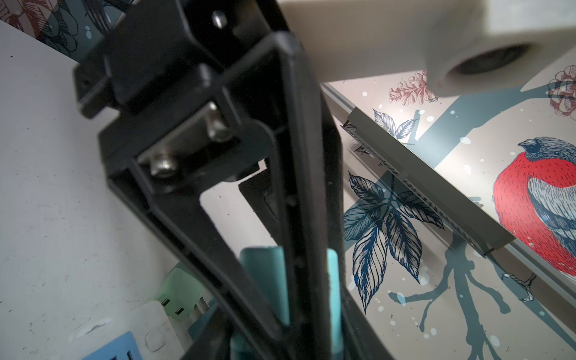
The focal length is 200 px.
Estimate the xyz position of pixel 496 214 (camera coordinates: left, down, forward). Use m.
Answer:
(-0.514, 0.087, 0.495)

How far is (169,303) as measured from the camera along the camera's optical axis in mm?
221

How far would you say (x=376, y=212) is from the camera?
610mm

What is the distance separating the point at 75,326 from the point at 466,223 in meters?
0.565

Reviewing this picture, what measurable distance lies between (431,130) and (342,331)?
686 mm

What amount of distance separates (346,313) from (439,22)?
0.314 feet

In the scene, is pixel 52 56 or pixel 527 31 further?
pixel 52 56

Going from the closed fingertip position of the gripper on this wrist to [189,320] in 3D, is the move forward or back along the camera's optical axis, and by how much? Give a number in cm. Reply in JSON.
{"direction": "forward", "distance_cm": 14.5}

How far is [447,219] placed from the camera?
0.428 m

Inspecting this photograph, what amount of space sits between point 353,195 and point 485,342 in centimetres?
42.4

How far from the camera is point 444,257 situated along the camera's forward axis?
521 mm

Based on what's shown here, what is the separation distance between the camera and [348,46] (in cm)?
7.9

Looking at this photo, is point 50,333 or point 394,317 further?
point 394,317

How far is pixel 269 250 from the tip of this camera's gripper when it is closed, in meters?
0.037

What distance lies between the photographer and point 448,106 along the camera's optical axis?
0.588m

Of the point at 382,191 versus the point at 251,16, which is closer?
the point at 251,16

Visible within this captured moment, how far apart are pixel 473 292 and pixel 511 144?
358mm

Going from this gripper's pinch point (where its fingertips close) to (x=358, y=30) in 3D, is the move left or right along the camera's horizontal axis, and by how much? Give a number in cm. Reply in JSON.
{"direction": "right", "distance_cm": 2.7}

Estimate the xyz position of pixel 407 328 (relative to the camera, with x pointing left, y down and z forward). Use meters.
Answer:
(-0.310, 0.367, 0.519)

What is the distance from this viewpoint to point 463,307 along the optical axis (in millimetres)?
484

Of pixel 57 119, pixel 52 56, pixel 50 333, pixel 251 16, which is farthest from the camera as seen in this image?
pixel 52 56

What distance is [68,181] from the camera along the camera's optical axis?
245 mm

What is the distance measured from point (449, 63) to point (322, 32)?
0.044 meters

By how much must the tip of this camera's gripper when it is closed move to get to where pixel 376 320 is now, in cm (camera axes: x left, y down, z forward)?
(-24.3, 31.7, 45.6)

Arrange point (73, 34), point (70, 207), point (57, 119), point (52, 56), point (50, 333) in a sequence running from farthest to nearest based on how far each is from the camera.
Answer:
1. point (73, 34)
2. point (52, 56)
3. point (57, 119)
4. point (70, 207)
5. point (50, 333)

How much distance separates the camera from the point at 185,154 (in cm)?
6.1

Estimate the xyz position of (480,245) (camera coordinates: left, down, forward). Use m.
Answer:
(-0.373, 0.125, 0.389)
